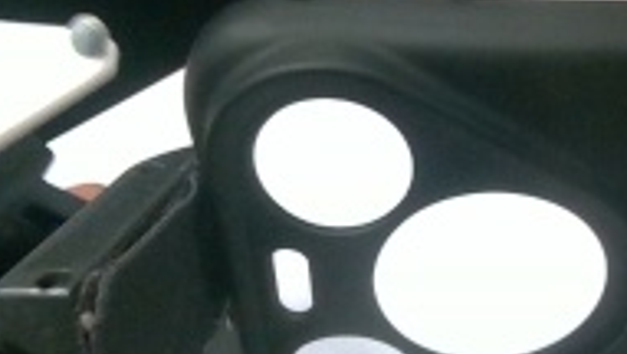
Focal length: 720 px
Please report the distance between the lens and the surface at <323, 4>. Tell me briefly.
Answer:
Approximately 7.8cm.
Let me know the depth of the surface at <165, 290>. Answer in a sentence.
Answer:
The camera is 8.3cm from the surface at <165, 290>.
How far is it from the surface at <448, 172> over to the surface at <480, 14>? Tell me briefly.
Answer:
Roughly 1.8cm.
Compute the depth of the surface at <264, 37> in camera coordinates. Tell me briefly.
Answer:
Roughly 7.8cm from the viewpoint.
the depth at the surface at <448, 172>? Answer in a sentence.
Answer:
I'd say 7.9cm.
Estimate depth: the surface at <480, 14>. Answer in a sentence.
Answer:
It's 7.5cm away.
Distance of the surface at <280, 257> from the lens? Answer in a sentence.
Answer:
That's 8.9cm.
